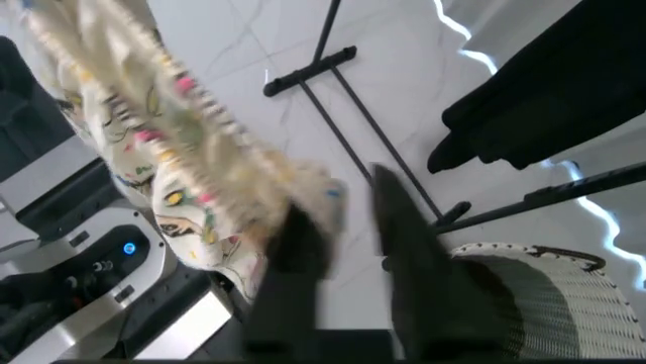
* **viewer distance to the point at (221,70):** 111.9 centimeters
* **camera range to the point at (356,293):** 101.2 centimeters
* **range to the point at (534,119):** 53.1 centimeters
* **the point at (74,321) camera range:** 41.9 centimeters
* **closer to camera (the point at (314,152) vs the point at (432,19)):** The point at (314,152)
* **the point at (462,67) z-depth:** 136.9 centimeters
